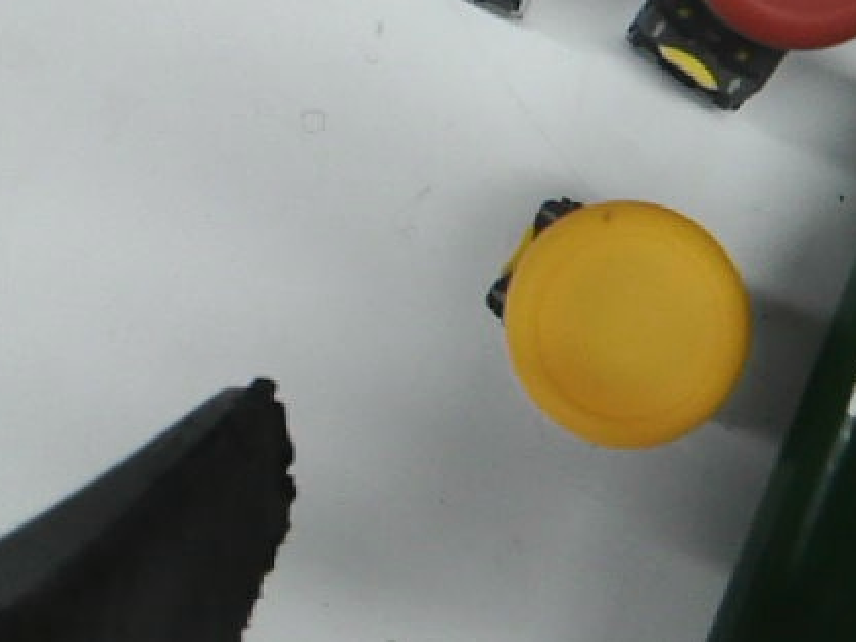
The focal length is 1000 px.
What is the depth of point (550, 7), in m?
0.232
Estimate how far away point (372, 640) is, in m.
0.226
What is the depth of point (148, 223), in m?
0.226
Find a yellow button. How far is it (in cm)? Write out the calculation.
Pixel: (626, 301)
Endpoints: (505, 325), (748, 325)
Size in the image = 748 - 505 = 243 px
Real size ~ 3.8 cm
Distance = focal length * real size / size in the image = 1000 * 3.8 / 243 = 15.6 cm
